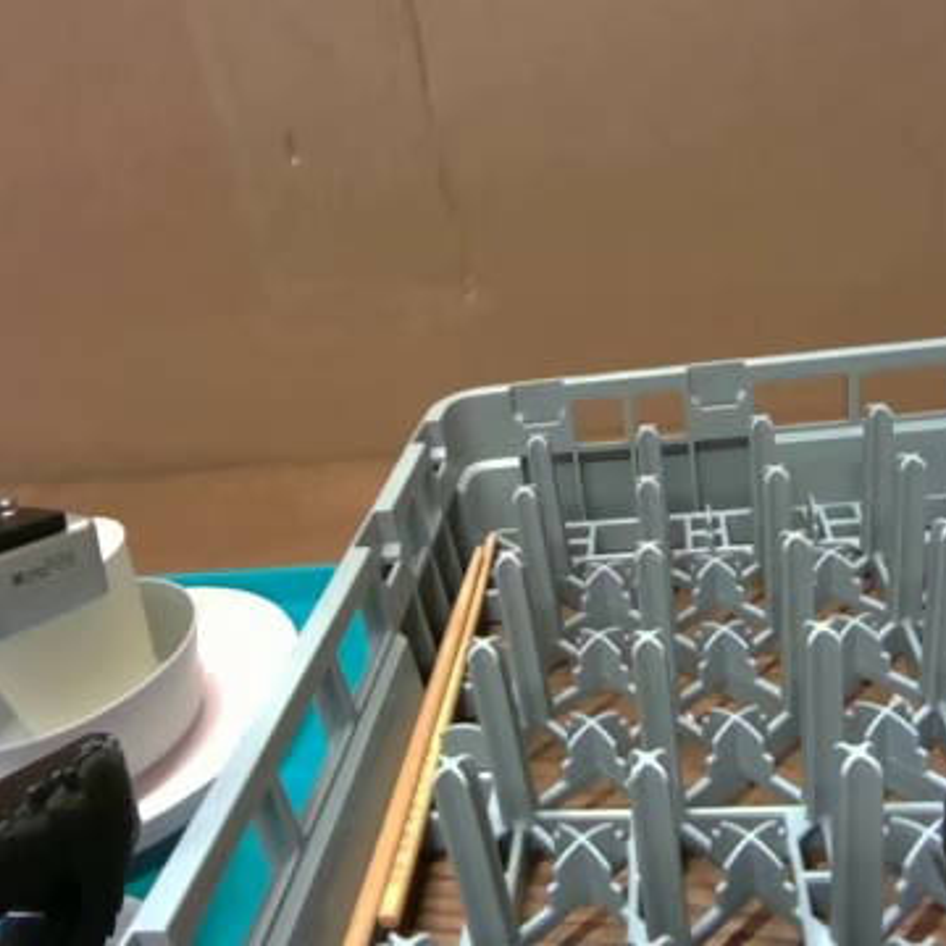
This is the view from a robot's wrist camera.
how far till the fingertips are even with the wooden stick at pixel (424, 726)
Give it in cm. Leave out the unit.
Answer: 19.3
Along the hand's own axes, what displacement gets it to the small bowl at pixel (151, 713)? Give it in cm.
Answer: left by 16.3, down by 16.9 and forward by 20.7
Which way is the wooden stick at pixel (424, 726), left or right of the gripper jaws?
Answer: left
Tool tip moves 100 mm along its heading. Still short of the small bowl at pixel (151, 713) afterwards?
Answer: yes
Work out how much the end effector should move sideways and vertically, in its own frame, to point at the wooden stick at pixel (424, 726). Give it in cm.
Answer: left by 4.6 and down by 16.2
